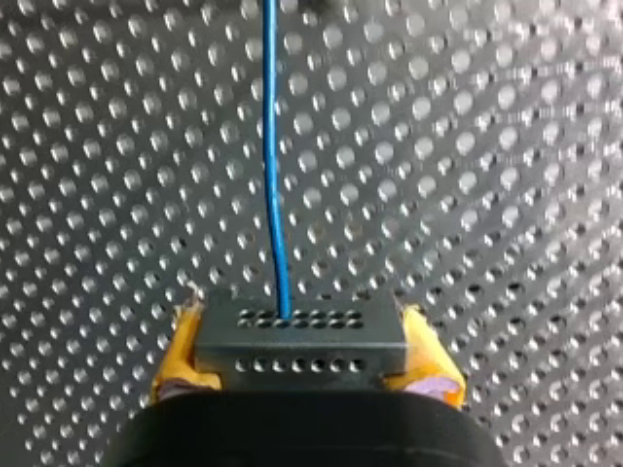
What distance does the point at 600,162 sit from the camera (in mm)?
291

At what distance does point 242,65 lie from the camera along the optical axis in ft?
0.991

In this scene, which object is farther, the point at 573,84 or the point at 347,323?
the point at 573,84

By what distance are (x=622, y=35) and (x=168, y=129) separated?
0.225 metres

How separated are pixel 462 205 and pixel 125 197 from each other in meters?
0.184

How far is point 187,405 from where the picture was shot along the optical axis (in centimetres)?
8.1

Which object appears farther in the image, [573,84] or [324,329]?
[573,84]

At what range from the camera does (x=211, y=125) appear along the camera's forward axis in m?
0.312

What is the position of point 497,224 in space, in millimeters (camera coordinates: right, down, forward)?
(95, -4, 304)

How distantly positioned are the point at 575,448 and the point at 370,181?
0.187 meters

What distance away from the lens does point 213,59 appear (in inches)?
12.03

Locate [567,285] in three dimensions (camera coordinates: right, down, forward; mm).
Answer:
(131, 27, 306)

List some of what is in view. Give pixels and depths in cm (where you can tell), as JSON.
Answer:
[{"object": "blue cable", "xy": [271, 176]}, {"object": "black connector", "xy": [300, 327], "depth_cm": 11.5}]

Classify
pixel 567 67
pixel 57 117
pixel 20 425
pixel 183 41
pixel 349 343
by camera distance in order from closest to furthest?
pixel 349 343, pixel 567 67, pixel 183 41, pixel 57 117, pixel 20 425

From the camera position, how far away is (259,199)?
0.318 m

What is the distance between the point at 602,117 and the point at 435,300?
0.120 meters

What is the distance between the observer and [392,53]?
0.292 m

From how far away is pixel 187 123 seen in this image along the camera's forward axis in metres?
0.314
